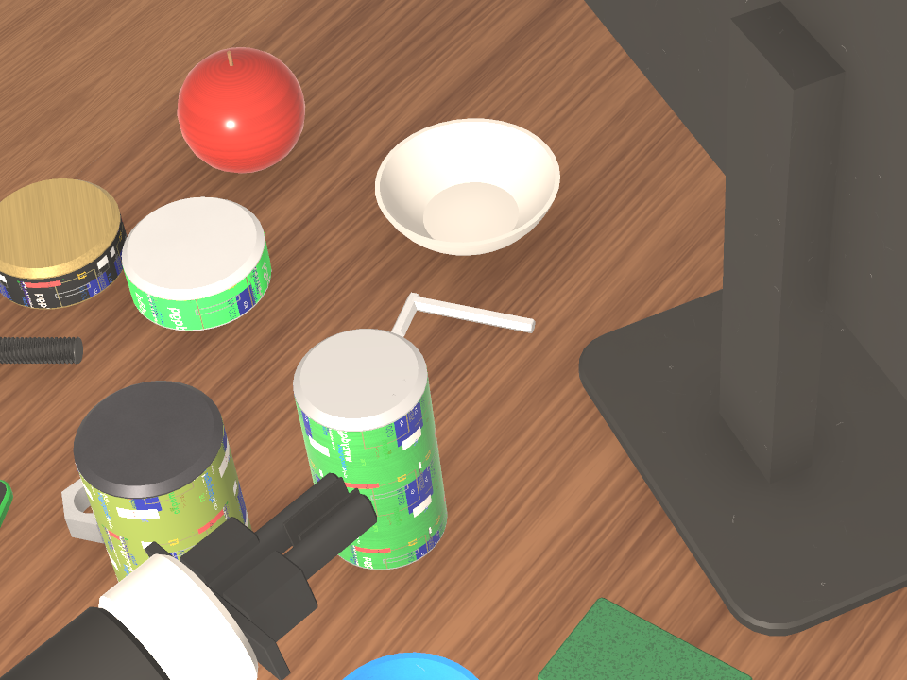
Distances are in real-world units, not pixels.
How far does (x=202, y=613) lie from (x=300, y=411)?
0.476 feet

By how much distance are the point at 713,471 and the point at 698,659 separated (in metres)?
0.13

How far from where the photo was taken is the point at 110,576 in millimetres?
1024

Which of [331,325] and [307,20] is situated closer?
[331,325]

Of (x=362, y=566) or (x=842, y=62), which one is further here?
(x=362, y=566)

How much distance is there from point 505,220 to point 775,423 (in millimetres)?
261

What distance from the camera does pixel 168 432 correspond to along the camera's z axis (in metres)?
0.94

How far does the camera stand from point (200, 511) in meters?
0.94

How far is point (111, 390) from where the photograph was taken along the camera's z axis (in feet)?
3.65

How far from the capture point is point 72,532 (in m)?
1.04

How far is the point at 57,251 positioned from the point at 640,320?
34.5 centimetres

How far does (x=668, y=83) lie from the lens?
3.361 ft

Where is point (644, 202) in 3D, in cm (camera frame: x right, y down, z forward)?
(11.7, -8.4, 118.1)

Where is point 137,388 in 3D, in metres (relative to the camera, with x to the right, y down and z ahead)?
(-0.157, 0.024, 0.964)

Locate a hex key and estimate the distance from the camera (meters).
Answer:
(459, 314), 1.123 meters

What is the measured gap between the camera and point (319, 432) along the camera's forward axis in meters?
0.93

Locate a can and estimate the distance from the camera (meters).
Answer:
(196,263), 1.127 meters

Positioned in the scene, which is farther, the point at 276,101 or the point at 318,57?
the point at 318,57

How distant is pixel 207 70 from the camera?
3.899 feet
